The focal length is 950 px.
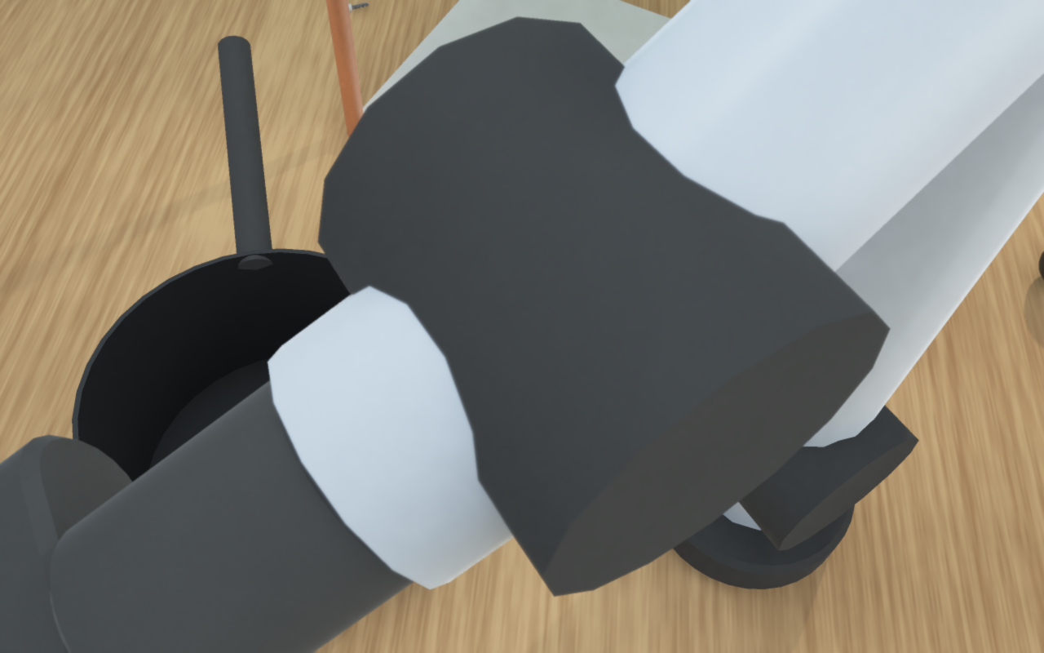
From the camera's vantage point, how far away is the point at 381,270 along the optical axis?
21.7 centimetres

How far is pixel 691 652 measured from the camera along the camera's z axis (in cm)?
56.6

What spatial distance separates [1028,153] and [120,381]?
1.592 ft

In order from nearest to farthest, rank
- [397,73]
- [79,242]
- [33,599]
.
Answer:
1. [33,599]
2. [79,242]
3. [397,73]

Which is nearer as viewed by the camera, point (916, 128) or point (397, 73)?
point (916, 128)

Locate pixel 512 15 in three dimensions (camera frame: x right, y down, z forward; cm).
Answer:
(-0.9, -28.2, 86.1)

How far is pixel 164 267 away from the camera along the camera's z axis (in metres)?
0.711

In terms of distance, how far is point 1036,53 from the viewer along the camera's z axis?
0.216 metres

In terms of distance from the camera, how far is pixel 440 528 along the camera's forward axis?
21.2 cm

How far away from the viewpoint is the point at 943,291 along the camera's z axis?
37.8cm

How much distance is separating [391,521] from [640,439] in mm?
66

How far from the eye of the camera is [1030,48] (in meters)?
0.213

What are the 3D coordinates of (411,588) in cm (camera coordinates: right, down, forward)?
(-6.8, 16.1, 58.2)

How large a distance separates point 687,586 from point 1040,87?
0.383 metres

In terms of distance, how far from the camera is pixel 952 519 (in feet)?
2.036

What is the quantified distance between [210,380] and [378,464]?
1.572 ft

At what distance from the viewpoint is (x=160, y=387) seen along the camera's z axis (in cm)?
60.7

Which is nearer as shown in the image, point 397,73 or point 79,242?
point 79,242

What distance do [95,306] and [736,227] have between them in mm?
609

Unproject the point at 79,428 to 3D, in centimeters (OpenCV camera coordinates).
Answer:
(-23.8, 5.5, 51.0)

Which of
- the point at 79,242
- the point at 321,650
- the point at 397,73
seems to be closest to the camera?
the point at 321,650

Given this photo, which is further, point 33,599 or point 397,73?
point 397,73
